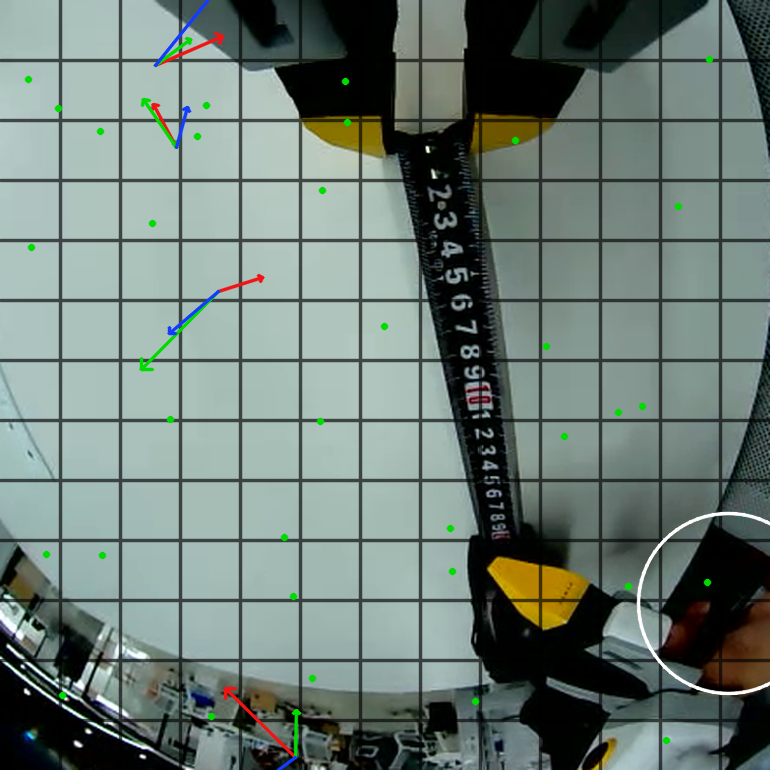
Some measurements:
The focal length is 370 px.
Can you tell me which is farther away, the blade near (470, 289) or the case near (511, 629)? The more distant is the case.
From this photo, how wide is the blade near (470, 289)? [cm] Approximately 2.2 cm.
